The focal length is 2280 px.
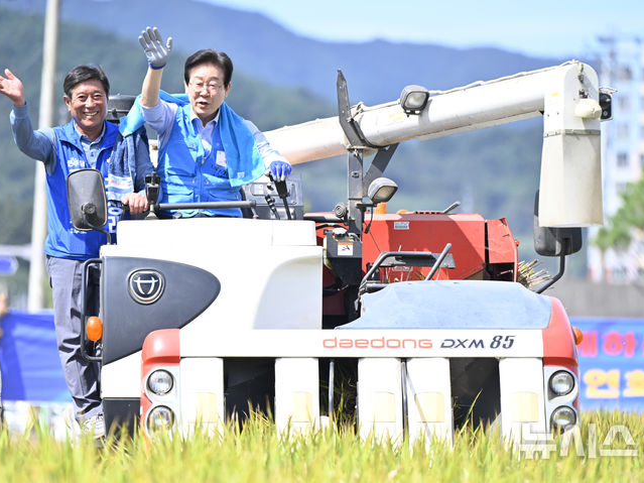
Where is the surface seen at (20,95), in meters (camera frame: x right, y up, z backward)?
(-1.75, 0.85, -13.20)

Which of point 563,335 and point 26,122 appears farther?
point 26,122

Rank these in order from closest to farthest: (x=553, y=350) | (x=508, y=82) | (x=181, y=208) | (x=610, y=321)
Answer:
(x=553, y=350), (x=181, y=208), (x=508, y=82), (x=610, y=321)

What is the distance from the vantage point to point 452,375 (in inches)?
462

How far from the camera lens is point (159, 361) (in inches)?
433

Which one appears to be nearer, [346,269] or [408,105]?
[346,269]

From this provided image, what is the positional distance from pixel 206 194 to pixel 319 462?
408 cm

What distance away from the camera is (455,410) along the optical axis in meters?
12.1

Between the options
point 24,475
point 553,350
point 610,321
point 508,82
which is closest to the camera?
point 24,475

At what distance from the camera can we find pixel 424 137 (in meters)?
18.2

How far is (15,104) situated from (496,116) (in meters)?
4.80

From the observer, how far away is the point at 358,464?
9882mm

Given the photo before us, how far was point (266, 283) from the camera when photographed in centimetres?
1184

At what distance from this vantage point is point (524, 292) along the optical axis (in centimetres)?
1189

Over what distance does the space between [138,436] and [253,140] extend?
3393mm

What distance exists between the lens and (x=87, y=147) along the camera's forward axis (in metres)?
14.0

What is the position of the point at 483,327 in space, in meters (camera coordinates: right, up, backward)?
(0.79, -0.42, -11.21)

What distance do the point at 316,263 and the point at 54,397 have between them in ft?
46.8

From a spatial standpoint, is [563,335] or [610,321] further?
[610,321]

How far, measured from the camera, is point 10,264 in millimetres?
63162

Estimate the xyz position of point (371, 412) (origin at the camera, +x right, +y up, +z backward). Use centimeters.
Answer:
(24, -83, -1104)

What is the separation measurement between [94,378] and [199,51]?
206 cm

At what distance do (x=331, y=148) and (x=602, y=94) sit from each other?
175 inches
